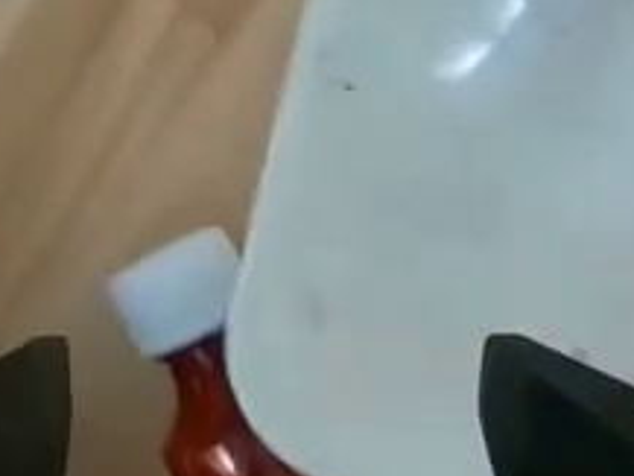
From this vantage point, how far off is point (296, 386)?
I'd say 23.5cm.
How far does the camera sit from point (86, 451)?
That's 23.8cm.
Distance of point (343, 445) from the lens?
Approximately 23.8cm.
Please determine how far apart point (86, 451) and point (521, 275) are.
~11.6cm
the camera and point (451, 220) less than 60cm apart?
Yes.
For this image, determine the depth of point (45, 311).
Looks like 23.1cm.
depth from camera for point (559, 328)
It's roughly 23.6cm from the lens.
